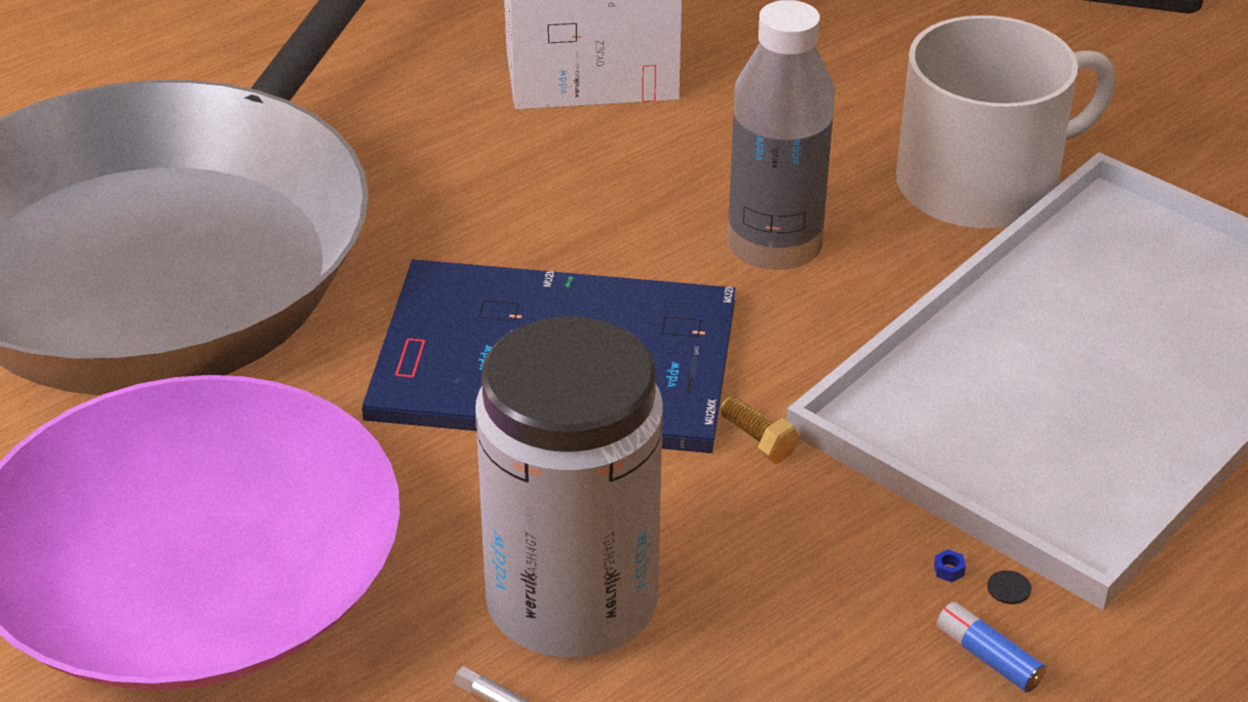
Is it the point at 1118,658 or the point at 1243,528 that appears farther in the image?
the point at 1243,528

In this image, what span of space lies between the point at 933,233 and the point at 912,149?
4.7 cm

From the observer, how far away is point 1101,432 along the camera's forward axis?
1.033 meters

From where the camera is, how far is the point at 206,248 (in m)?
1.139

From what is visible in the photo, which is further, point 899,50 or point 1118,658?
point 899,50

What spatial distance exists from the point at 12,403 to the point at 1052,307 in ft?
1.741

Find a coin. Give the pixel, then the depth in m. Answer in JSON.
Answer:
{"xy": [1009, 587], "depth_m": 0.955}

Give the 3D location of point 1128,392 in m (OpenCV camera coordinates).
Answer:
(0.251, 0.021, 1.055)

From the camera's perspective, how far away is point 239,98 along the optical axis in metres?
1.182

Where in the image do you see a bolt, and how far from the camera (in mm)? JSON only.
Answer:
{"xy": [762, 429], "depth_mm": 1018}

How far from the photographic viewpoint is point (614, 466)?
85.0 cm

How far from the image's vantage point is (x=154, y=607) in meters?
0.940

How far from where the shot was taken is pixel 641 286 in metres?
1.108

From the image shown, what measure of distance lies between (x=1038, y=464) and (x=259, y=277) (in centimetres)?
41.5

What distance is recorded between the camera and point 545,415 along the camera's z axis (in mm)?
839

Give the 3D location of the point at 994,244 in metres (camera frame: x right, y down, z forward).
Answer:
(0.197, -0.057, 1.127)

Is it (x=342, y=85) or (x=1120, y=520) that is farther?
(x=342, y=85)

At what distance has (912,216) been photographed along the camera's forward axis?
3.838 feet

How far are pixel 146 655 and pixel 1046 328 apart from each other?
0.480 metres
